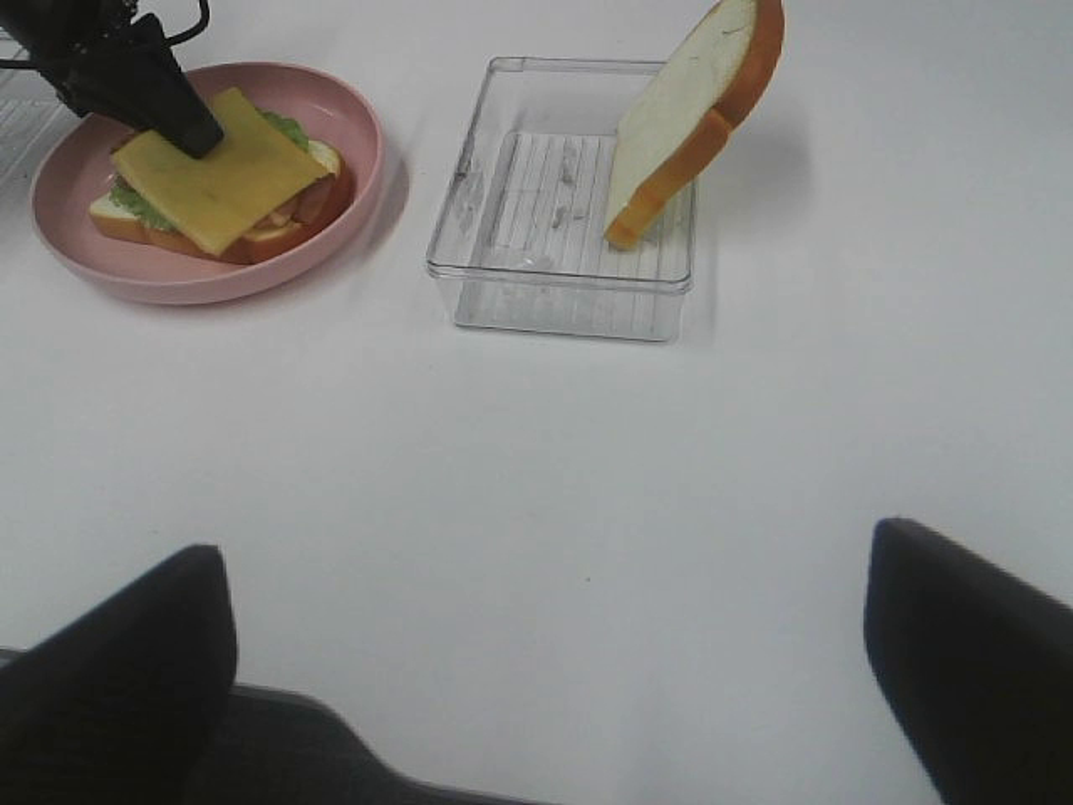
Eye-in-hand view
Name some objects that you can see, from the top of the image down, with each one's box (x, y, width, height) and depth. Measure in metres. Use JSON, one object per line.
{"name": "white bread slice", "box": [605, 0, 180, 248], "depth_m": 0.427}
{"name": "clear plastic container", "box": [426, 57, 270, 283], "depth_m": 0.487}
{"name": "pink plate", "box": [32, 62, 352, 243], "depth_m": 0.521}
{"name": "sandwich", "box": [89, 89, 265, 174], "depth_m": 0.470}
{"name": "white bread slice", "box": [89, 139, 265, 126], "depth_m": 0.483}

